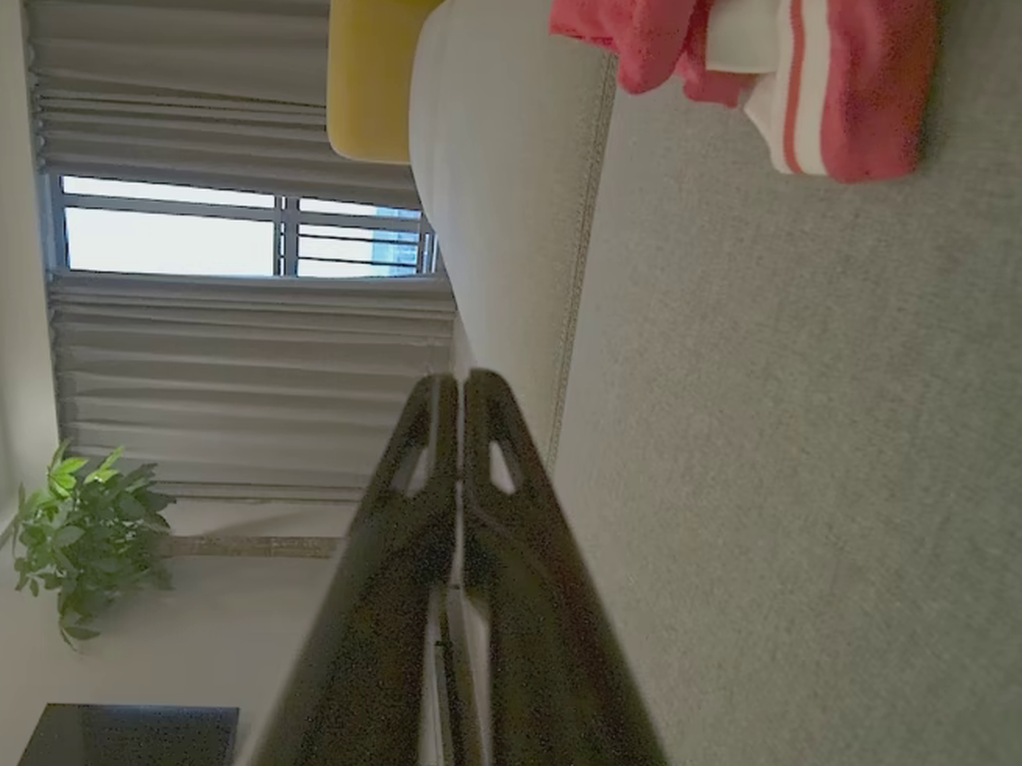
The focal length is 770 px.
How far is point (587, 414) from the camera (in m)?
0.376
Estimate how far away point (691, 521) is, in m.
0.248
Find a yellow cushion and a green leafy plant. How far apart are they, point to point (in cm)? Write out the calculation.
Yellow cushion: pixel (378, 17), depth ≈ 260.1 cm
Green leafy plant: pixel (86, 524), depth ≈ 326.3 cm
Difference across the image ≈ 230.1 cm
Depth difference = 326.3 − 260.1 = 66.2 cm
Straight-line distance = √(difference across the image² + depth difference²) = √(230.1² + 66.2²) = 239.4 cm
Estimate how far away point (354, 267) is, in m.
4.024
